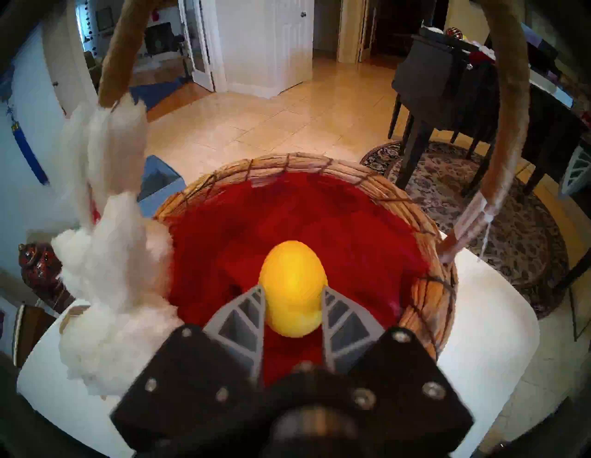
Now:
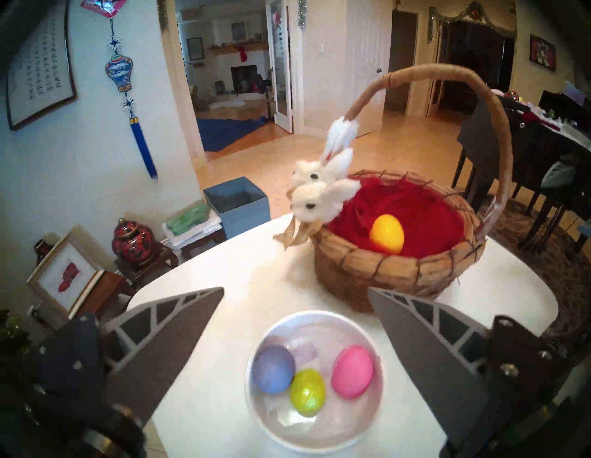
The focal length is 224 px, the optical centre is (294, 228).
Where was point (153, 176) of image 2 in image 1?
[45, 182]
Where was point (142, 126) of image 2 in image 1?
[24, 130]
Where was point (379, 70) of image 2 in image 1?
[303, 14]
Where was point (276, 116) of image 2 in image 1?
[194, 74]
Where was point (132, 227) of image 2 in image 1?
[33, 252]
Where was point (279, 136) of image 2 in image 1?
[200, 96]
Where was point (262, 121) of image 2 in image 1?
[179, 82]
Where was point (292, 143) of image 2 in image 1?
[214, 103]
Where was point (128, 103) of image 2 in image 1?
[10, 110]
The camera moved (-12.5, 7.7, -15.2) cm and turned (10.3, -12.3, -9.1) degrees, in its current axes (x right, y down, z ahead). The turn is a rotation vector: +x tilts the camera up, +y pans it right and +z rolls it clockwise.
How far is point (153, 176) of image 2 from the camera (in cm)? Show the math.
Same point in image 1: (45, 182)
Lens distortion: too large to triangulate
Depth by eye: about 119.0 cm
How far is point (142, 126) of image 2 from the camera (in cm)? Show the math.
Same point in image 1: (24, 130)
Lens distortion: too large to triangulate
Depth by eye: about 104.7 cm
